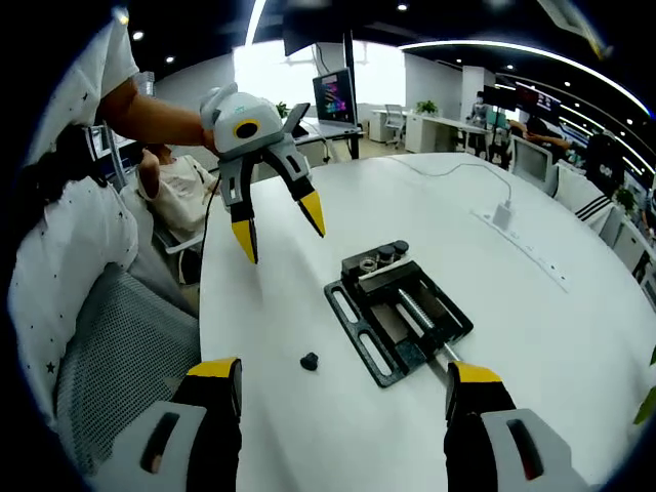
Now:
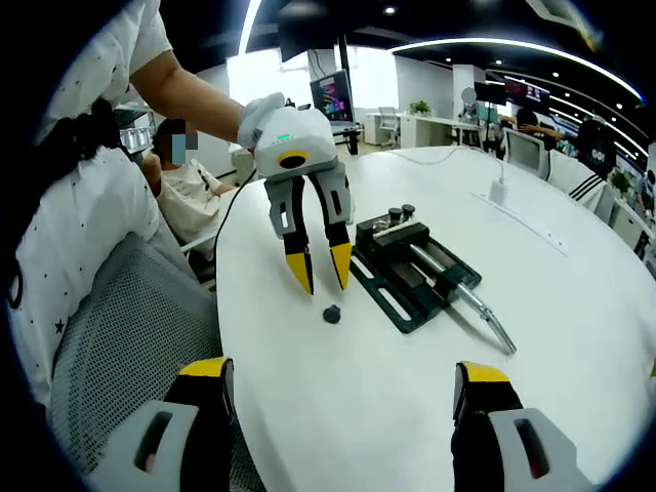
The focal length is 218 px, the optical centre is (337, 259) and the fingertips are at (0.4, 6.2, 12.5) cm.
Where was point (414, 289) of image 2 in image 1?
[397, 344]
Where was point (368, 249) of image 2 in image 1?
[353, 289]
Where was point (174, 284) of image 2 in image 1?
[156, 313]
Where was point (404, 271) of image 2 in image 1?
[389, 319]
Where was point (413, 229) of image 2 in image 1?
[404, 270]
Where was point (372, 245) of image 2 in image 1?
[357, 287]
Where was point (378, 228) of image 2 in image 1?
[366, 268]
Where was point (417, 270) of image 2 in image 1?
[404, 316]
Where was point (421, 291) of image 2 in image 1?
[404, 347]
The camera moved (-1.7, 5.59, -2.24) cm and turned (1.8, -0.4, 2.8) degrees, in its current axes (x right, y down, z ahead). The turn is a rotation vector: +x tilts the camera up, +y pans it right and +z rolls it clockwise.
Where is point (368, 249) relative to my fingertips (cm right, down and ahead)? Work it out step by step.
In image 1: (353, 289)
Lens distortion: small
Without the rotation = (353, 289) rotated by (-1.8, 0.4, -2.8) degrees = (356, 295)
Shift in y = 295 - 249 = 46 px
Pixels from centre = 295 - 259 = 36 px
Depth = (focal length * move down - pixels from centre * move ahead) / shift = (218 * 5.59 - 36 * (-2.24)) / 46 = (1218.62 - (-80.64)) / 46 = 1299.26 / 46 = 28.2 cm
Right of the camera = (x - centre x) * depth / focal length = (368 - 337) * 28.2 / 218 = 4.0 cm
Down from the camera = (y - centre y) * depth / focal length = (249 - 259) * 28.2 / 218 = -1.3 cm
Offset = (right, down, depth) - fingertips = (4.0, -1.3, 28.2) - (0.4, 6.2, 12.5) = (3.6, -7.5, 15.7) cm
Between the fingers? no
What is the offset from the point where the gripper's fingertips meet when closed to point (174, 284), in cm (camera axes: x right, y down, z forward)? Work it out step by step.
In image 1: (156, 313)
Lens distortion: too large to triangulate
Depth by eye: about 22.3 cm
Right of the camera: about -21.0 cm
Down from the camera: about 3.2 cm
Offset = (right, down, depth) - fingertips = (-21.0, 3.2, 22.3) - (0.4, 6.2, 12.5) = (-21.4, -3.0, 9.8) cm
Between the fingers? no
